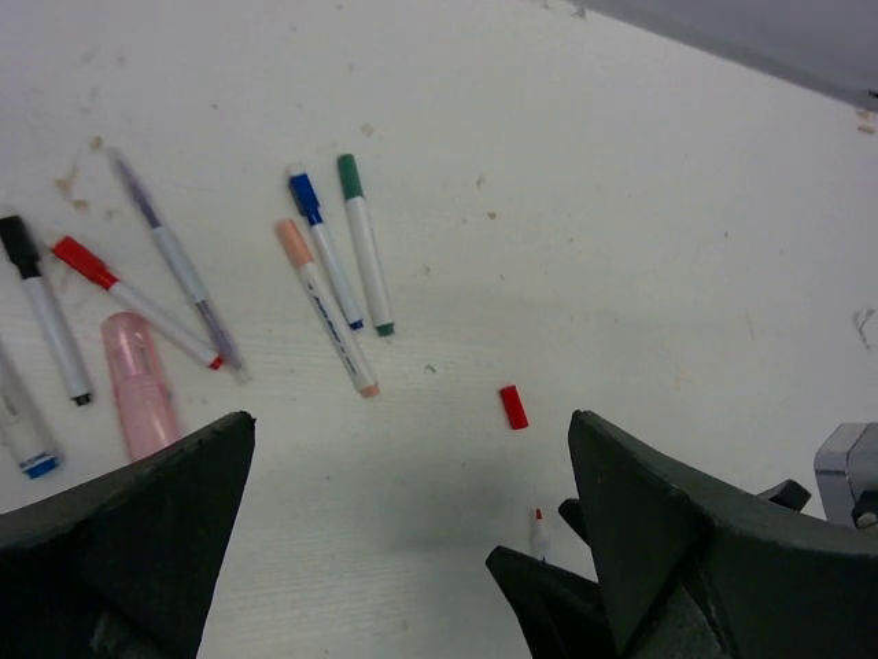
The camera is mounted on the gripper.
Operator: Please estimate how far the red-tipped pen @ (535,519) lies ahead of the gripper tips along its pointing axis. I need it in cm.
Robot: 7.3 cm
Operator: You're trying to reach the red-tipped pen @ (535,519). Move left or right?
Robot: right
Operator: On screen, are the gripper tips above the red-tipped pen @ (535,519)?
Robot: yes
